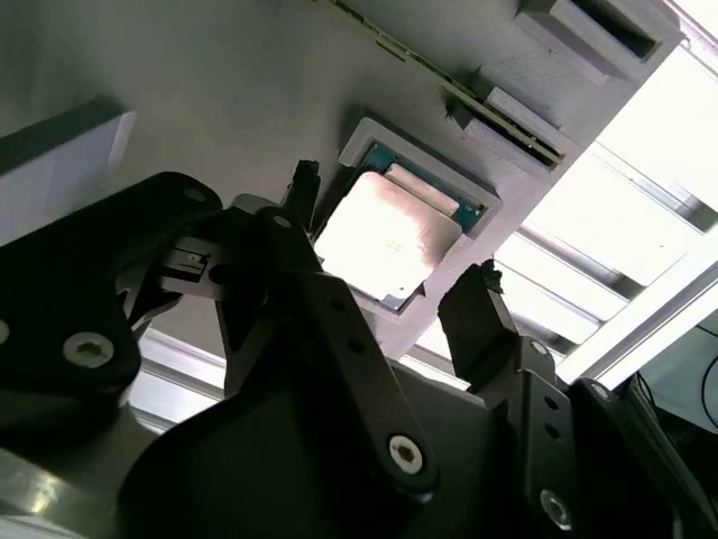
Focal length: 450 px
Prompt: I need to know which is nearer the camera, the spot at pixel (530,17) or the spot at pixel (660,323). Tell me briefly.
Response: the spot at pixel (530,17)

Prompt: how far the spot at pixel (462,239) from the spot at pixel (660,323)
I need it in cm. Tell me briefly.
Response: ~11.1 cm

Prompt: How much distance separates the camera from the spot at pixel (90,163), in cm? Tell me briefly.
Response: Somewhere near 14.4 cm.

